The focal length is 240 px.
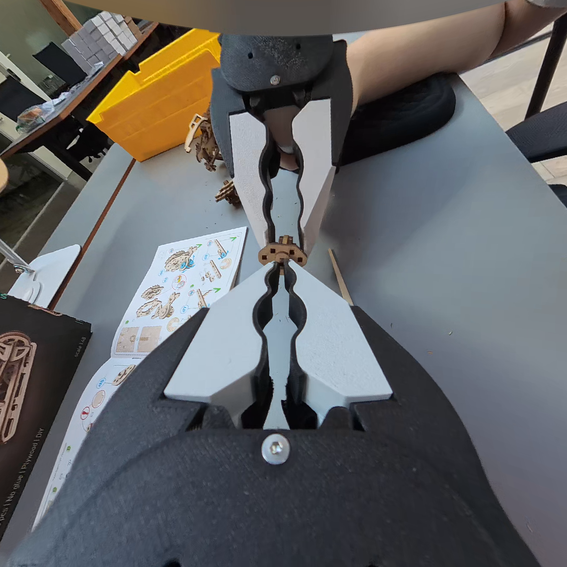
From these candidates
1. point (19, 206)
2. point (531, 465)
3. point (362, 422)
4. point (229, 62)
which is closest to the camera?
point (362, 422)

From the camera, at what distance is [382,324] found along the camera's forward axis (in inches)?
6.74

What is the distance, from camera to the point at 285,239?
0.162m

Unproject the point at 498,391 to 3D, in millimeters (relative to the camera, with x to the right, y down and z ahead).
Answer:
(118, 59, 131)

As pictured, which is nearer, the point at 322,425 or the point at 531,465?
the point at 322,425

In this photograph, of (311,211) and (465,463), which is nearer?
(465,463)

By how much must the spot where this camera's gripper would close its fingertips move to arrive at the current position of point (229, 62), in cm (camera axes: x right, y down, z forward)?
(-3.5, -12.9, 0.2)

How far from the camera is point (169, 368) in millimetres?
72

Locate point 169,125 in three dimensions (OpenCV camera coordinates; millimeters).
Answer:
(-215, -301, 451)

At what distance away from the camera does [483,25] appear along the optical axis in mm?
234

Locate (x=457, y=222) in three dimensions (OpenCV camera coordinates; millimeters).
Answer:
(136, -48, 186)

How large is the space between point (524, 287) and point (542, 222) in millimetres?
53

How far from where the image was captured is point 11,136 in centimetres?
329.5

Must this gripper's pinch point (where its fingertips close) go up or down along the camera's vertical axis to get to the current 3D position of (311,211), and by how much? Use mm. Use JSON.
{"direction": "up", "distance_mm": 34}

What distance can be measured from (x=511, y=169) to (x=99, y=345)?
44.1 cm

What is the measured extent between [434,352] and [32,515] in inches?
13.73

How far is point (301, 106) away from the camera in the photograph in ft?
0.525

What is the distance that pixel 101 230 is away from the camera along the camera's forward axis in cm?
43.6

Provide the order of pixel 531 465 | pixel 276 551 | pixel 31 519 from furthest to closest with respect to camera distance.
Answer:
pixel 31 519 > pixel 531 465 > pixel 276 551

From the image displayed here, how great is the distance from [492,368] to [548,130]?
39.7cm

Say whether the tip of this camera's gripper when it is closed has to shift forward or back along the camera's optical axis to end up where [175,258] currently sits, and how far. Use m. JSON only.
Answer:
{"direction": "forward", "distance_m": 0.151}

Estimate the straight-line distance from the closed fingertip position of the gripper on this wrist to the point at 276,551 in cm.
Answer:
12.8

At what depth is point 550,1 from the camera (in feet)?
0.692

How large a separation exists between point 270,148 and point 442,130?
19.2cm

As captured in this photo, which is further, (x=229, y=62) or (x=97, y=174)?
(x=97, y=174)

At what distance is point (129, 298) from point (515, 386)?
366 mm

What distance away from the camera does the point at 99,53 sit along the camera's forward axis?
2.255m
